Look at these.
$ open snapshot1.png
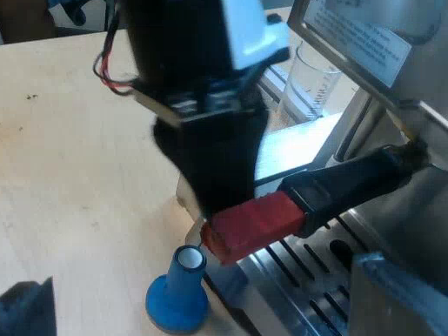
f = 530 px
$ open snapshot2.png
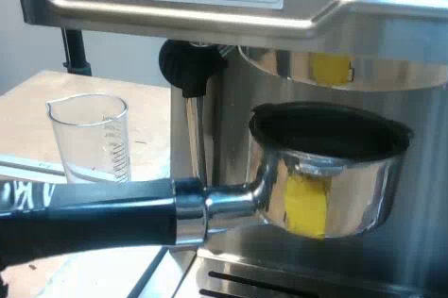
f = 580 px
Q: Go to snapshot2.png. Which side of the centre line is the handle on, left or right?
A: left
